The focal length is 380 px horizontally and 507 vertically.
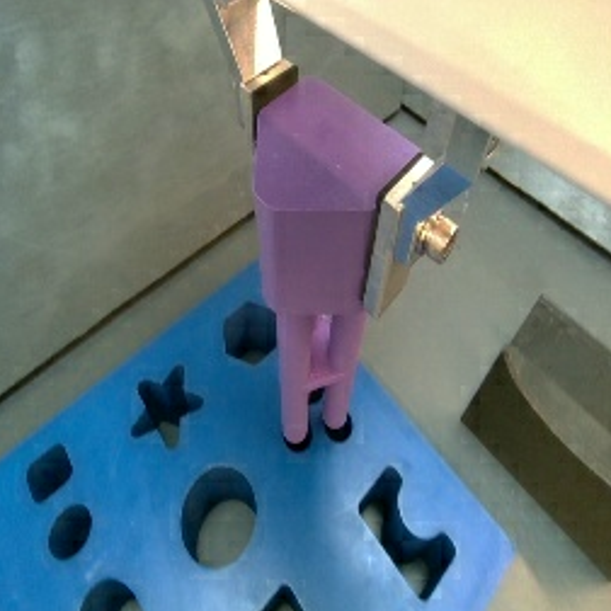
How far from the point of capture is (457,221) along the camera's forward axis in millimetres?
416

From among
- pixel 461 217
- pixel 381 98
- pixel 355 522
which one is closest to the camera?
pixel 355 522

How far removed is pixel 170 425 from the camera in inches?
11.25

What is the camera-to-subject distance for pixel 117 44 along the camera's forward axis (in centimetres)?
32.8

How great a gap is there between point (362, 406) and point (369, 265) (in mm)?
139

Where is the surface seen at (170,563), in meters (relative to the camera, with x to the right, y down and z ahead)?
(-0.073, 0.106, 0.203)

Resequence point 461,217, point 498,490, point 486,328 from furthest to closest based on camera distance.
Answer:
point 461,217
point 486,328
point 498,490

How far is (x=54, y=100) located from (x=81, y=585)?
274mm

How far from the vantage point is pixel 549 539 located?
0.266m

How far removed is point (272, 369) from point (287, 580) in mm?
100

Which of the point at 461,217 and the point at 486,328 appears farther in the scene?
the point at 461,217

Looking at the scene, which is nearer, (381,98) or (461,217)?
(461,217)

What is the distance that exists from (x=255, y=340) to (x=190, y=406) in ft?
0.245

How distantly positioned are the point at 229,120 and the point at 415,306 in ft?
0.768

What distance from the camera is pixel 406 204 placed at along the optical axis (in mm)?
110

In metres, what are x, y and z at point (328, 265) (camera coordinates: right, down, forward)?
(0.008, -0.010, 0.130)

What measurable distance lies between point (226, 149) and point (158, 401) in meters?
0.212

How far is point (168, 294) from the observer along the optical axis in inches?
13.93

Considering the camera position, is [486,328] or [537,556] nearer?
[537,556]

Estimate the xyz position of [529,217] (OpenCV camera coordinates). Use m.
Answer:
(0.252, -0.075, 0.429)

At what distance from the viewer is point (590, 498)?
0.241m

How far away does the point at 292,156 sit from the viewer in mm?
124

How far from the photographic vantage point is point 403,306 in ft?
1.181
